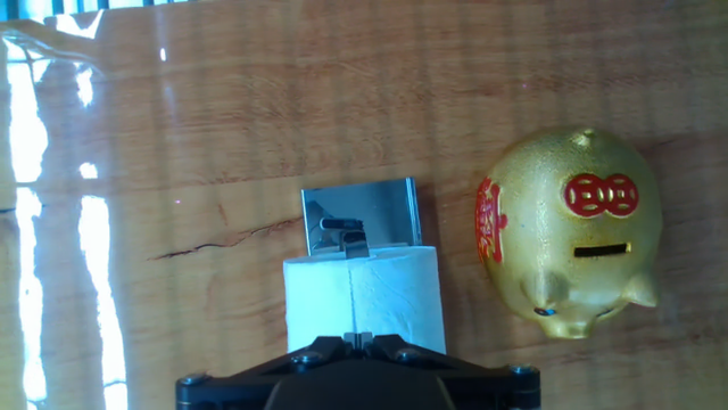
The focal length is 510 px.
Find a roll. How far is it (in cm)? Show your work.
Position in the image: (372, 294)
Opposite edges: (287, 307), (440, 298)
Apparent span = √((440 − 287)² + (307 − 298)²) = 153 px
True span ≈ 11.1 cm
Distance from the camera = focal length × true span / apparent span = 510 × 11.1 / 153 = 37.0 cm
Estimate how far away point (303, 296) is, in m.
0.350
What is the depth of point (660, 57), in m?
0.469
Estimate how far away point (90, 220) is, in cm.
44.5
